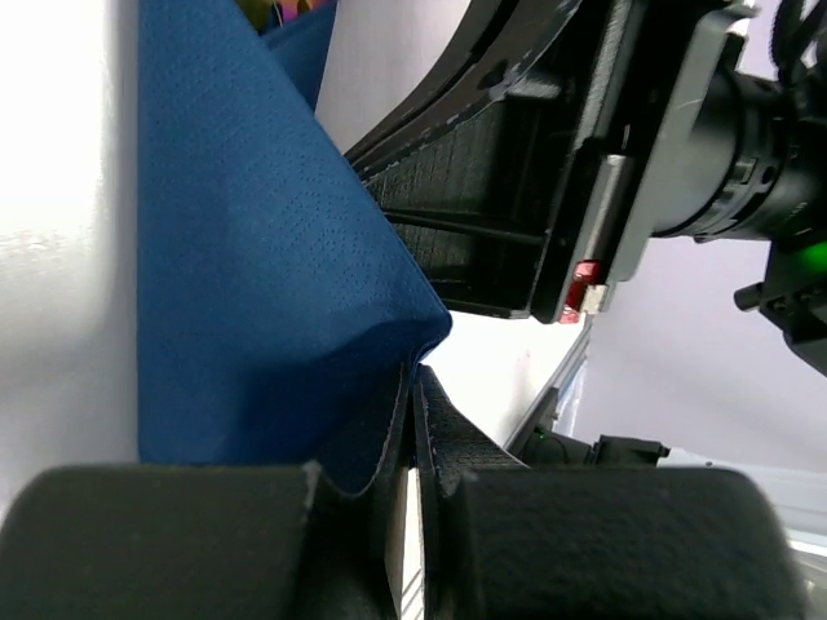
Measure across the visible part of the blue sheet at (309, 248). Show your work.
Physical size ≈ 6.3 cm
Opposite edges: (137, 248), (405, 248)
Size in the image = 405 - 137 = 268 px
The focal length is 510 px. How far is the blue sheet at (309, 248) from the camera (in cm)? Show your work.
Depth = focal length · physical size / size in the image = 510 · 6.3 / 268 = 12.0 cm
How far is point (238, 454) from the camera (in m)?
0.138
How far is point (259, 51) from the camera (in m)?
0.111
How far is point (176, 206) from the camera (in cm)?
11.7
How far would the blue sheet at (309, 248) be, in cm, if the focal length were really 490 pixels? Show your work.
Depth = focal length · physical size / size in the image = 490 · 6.3 / 268 = 11.5 cm
